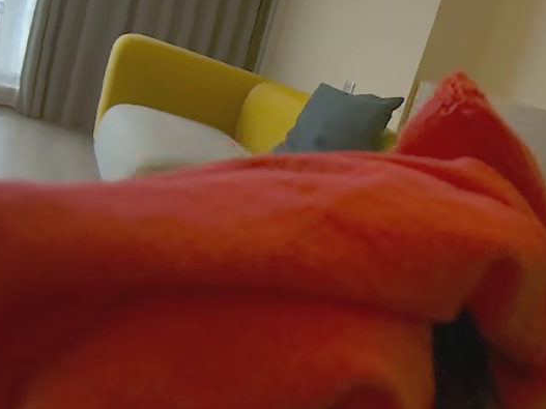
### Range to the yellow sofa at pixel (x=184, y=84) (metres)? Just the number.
2.41

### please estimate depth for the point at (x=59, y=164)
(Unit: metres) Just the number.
2.32

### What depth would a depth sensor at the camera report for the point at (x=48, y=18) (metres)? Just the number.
2.87

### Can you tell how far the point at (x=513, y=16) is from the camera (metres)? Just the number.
1.60

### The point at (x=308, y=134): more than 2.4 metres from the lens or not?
no

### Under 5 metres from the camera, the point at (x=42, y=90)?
yes

